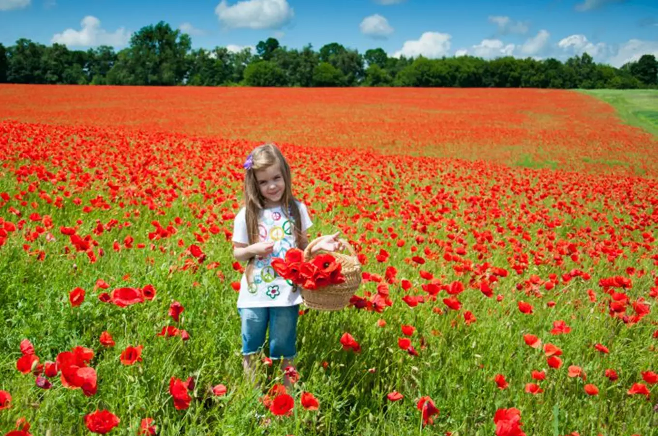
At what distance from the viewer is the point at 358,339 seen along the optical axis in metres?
2.86

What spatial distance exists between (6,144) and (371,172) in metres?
6.21

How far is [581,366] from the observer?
2.92 meters

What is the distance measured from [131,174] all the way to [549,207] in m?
6.43

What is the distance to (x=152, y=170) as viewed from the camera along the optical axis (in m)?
6.95

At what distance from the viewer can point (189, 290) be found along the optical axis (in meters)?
3.03

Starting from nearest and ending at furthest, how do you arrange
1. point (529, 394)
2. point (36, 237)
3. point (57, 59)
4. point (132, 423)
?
point (132, 423) → point (529, 394) → point (36, 237) → point (57, 59)

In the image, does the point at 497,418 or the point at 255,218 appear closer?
the point at 497,418

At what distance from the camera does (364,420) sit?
2373 millimetres

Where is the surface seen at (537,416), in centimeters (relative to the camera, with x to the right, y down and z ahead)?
(98, 93, 244)

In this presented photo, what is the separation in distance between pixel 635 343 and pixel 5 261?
3.87 m

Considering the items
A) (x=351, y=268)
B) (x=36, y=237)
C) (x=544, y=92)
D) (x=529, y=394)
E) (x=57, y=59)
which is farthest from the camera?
(x=57, y=59)

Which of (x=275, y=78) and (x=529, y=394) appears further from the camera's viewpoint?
(x=275, y=78)

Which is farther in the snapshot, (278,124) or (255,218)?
(278,124)

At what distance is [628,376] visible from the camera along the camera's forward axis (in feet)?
9.60

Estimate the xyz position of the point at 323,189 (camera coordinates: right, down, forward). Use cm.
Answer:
(-7, -41, 738)

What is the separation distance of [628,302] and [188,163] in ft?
22.5

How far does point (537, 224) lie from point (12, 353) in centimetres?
658

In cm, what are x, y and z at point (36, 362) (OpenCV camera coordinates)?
(-98, 48, 174)

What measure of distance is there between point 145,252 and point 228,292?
2.75 ft

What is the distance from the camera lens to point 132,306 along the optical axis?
8.71 feet

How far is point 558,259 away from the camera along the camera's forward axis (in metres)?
4.54

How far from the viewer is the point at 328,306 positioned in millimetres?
2088
